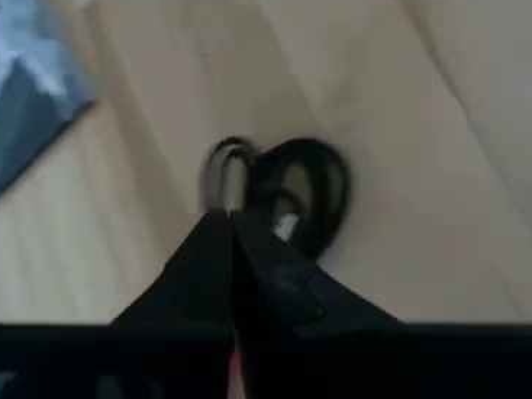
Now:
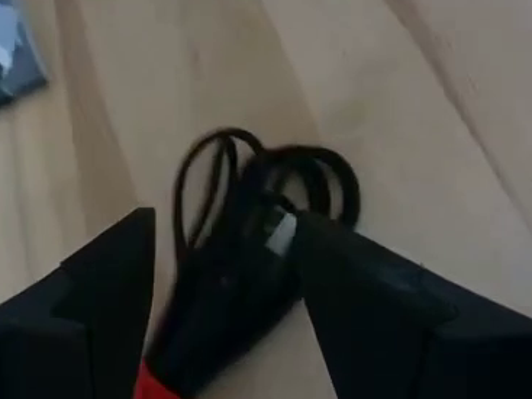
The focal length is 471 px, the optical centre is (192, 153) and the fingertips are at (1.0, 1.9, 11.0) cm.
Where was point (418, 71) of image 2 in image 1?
[401, 36]
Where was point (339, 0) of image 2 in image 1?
out of view
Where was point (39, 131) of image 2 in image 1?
[99, 144]
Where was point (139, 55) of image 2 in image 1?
[159, 63]
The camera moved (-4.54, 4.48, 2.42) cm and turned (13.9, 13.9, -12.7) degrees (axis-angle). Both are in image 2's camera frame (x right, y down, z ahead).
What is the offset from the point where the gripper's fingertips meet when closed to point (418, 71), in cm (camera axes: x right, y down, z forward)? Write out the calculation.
In image 1: (401, 36)
Lens distortion: small
Corrected for the turn = (401, 36) rotated by (-13.9, -13.9, 12.7) degrees = (279, 188)
Disparity in x = 279 - 418 = -139 px
Pixels from centre = 279 - 192 = 87 px
Depth = (focal length × move right - pixels from centre × move ahead) / disparity = (471 × (-4.54) - 87 × 2.42) / (-139) = (-2138.34 - 210.54) / (-139) = -2348.88 / (-139) = 16.9 cm
Right of the camera = (x - centre x) × depth / focal length = (418 - 192) × 16.9 / 471 = 8.1 cm
Down from the camera = (y - centre y) × depth / focal length = (71 - 153) × 16.9 / 471 = -2.9 cm
From the fingertips = (right, down, depth) - fingertips = (8.1, -2.9, 16.9) - (1.0, 1.9, 11.0) = (7.1, -4.8, 5.9) cm
Would closing now pinch that exact spot? no
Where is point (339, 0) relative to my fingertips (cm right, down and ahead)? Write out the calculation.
In image 1: out of view, so can't triangulate
Depth ≈ 19.2 cm
Right of the camera = (x - centre x) × depth / focal length = (339 - 192) × 19.2 / 471 = 6.0 cm
Down from the camera = (y - centre y) × depth / focal length = (0 - 153) × 19.2 / 471 = -6.2 cm
From the fingertips = (right, down, depth) - fingertips = (6.0, -6.2, 19.2) - (1.0, 1.9, 11.0) = (5.0, -8.1, 8.2) cm
Would closing now pinch that exact spot? no
